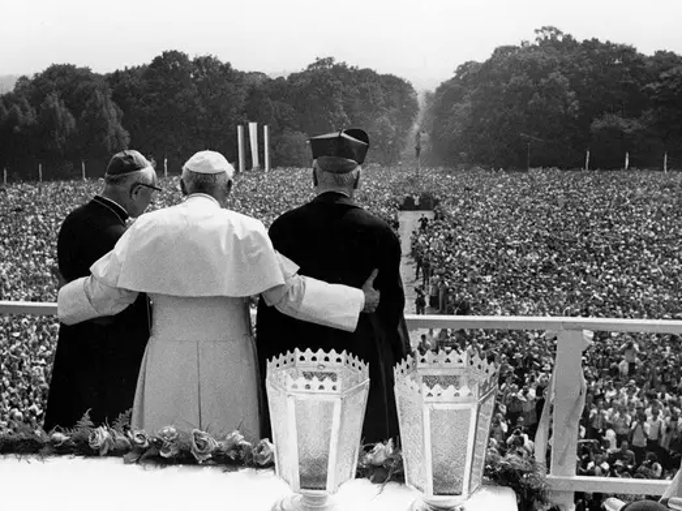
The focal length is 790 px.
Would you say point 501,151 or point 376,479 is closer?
point 376,479

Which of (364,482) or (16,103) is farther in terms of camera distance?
(16,103)

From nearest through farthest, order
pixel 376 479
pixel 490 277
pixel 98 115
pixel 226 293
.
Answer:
pixel 376 479, pixel 226 293, pixel 98 115, pixel 490 277

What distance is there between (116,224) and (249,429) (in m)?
1.00

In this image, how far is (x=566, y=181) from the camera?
5.95m

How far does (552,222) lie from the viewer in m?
6.50

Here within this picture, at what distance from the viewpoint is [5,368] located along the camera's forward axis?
5562 mm

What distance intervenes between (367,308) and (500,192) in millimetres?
3433

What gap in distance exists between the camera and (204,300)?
2.55 m

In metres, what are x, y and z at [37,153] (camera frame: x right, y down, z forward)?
(-2.02, -0.68, 5.20)

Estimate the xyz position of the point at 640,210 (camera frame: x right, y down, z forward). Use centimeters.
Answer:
(230, -34, 611)

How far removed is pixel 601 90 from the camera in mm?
5509

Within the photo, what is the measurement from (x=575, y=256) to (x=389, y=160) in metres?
2.48

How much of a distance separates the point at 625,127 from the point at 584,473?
7.98 ft

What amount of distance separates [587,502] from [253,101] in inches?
129

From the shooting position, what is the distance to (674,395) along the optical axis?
5.77 metres

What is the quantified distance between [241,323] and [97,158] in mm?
2708

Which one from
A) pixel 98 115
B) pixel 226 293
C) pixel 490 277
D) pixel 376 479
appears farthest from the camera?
pixel 490 277

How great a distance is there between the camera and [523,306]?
22.6ft

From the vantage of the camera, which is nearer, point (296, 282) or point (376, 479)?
point (376, 479)

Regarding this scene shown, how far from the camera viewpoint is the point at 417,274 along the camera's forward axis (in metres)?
5.22

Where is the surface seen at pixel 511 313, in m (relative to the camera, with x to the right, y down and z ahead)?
(1.49, 0.51, 6.92)

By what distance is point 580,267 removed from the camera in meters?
6.79
